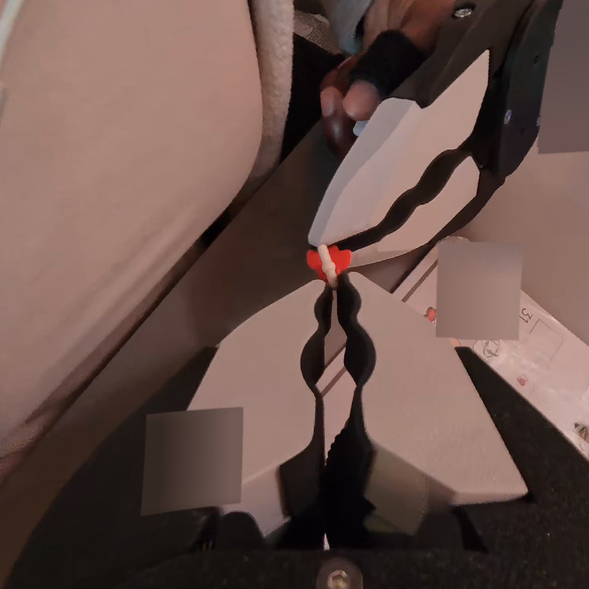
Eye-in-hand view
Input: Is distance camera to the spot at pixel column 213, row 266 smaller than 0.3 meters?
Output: Yes
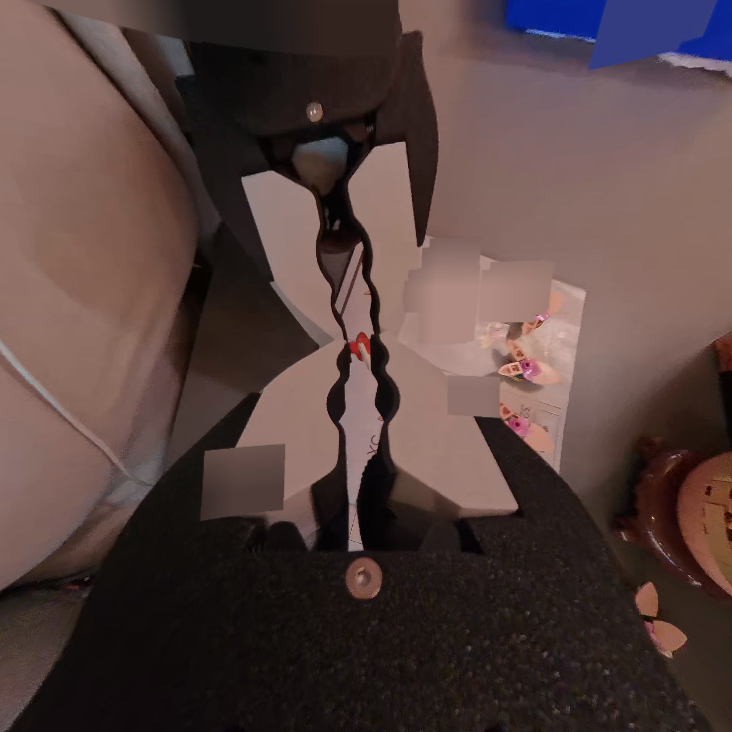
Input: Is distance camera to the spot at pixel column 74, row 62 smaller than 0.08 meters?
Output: No
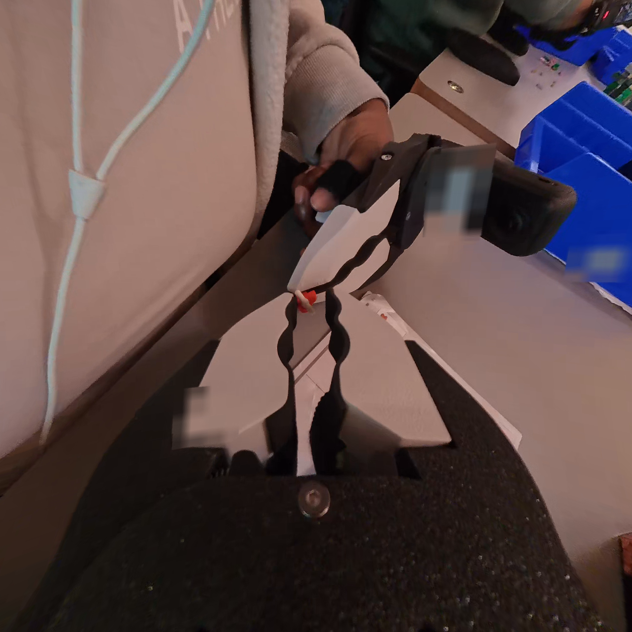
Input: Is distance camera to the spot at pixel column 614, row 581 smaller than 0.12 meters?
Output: No
